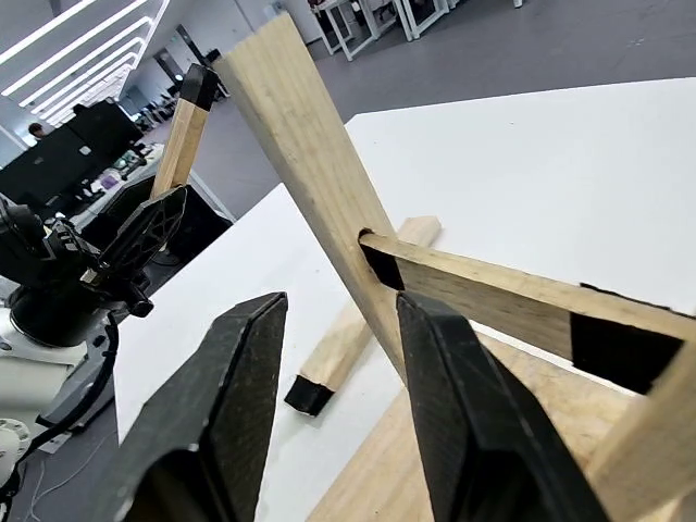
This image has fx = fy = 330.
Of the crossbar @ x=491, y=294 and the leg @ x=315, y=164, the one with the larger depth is the leg.
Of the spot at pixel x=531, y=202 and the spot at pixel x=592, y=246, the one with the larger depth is the spot at pixel x=531, y=202.
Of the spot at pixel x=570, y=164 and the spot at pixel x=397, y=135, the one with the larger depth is the spot at pixel x=397, y=135.
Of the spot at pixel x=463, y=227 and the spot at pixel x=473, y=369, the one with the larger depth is the spot at pixel x=463, y=227.
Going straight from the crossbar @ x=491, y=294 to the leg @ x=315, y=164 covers 90 millimeters.
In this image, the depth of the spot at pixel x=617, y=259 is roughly 247 millimeters.
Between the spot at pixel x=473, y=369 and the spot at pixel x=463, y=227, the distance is 318 millimeters.
